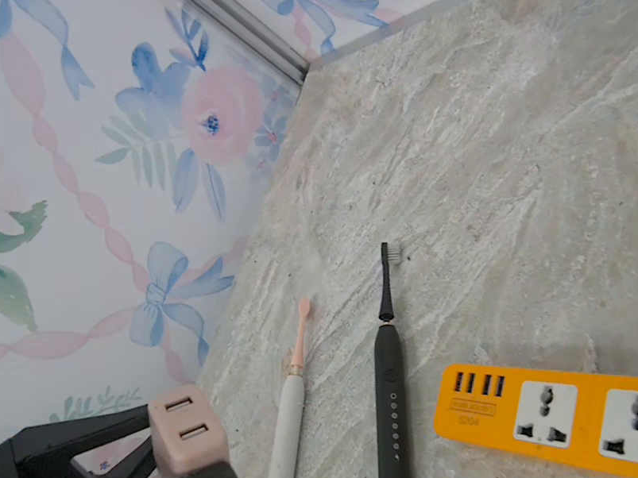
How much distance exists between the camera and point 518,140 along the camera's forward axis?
45.3 cm

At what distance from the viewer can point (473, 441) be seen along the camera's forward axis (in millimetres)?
330

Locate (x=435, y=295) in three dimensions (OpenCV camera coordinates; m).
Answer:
(0.097, 0.047, 0.450)

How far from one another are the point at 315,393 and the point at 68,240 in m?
0.396

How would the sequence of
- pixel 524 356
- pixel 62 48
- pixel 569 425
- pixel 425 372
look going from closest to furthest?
1. pixel 569 425
2. pixel 524 356
3. pixel 425 372
4. pixel 62 48

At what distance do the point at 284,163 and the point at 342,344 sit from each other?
1.073 feet

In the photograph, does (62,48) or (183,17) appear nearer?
(62,48)

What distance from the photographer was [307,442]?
494 millimetres

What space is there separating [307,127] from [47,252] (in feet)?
1.235

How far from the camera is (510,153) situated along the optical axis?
1.482 feet

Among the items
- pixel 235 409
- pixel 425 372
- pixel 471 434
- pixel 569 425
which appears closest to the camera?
pixel 569 425

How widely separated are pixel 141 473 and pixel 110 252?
0.520 m

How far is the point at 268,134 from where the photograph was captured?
875mm

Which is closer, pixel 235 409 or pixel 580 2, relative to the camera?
pixel 580 2

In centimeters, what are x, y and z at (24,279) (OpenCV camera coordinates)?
(-37.4, 5.0, 66.3)

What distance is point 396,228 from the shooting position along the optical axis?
52.6 cm

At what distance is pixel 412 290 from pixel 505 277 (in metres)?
0.091

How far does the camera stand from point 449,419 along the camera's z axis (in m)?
0.351

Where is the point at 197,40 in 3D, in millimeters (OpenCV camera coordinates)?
(-178, -260, 810)

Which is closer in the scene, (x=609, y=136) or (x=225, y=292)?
(x=609, y=136)

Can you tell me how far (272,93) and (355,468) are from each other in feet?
1.976

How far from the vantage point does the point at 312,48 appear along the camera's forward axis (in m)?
0.839

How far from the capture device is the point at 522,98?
18.45 inches
